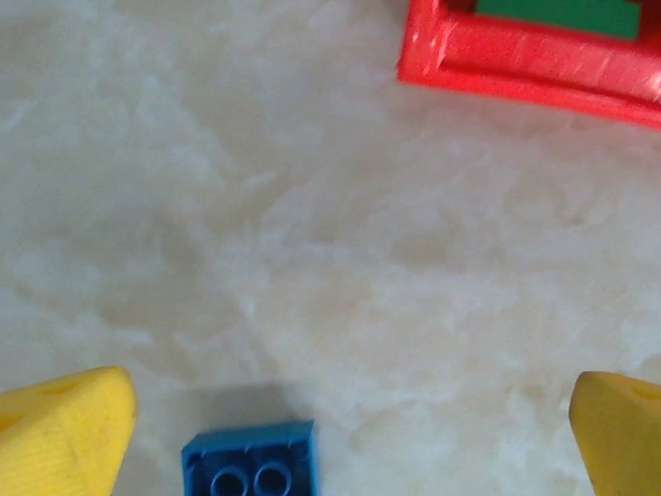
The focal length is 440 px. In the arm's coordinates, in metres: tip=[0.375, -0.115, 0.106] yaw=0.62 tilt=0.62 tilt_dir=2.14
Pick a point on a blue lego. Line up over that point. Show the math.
Blue lego: at (265, 459)
Going straight down, the gripper lands at: (344, 349)
Error right in the image ≈ -0.029 m
Error up in the image ≈ -0.039 m
Image right, in the arm's axes = (cos(yaw), sin(yaw)) = (cos(0.62), sin(0.62)) = (0.814, 0.581)
Image up, in the arm's axes = (-sin(yaw), cos(yaw)) = (-0.581, 0.814)
Move = error right × image right + error up × image up = -0.029 × (0.814, 0.581) + (-0.039) × (-0.581, 0.814) = (-0.001, -0.049) m
New position = tip + move = (0.375, -0.115) + (-0.001, -0.049) = (0.374, -0.164) m
Distance to move = √((-0.001)² + (-0.049)²) = 0.049 m
Lined up before moving (within 0.02 m)? 0.049 ≥ 0.02, so no
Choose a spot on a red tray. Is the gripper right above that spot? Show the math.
Red tray: at (652, 80)
Going straight down, the gripper lands at: (344, 349)
Error right in the image ≈ 0.112 m
Error up in the image ≈ 0.100 m
Image right, in the arm's axes = (cos(yaw), sin(yaw)) = (cos(0.62), sin(0.62)) = (0.814, 0.581)
Image up, in the arm's axes = (-sin(yaw), cos(yaw)) = (-0.581, 0.814)
Move = error right × image right + error up × image up = 0.112 × (0.814, 0.581) + 0.100 × (-0.581, 0.814) = (0.033, 0.146) m
New position = tip + move = (0.375, -0.115) + (0.033, 0.146) = (0.408, 0.031) m
Distance to move = √(0.033² + 0.146²) = 0.150 m
Lined up (within 0.02 m)? 0.150 ≥ 0.02, so no
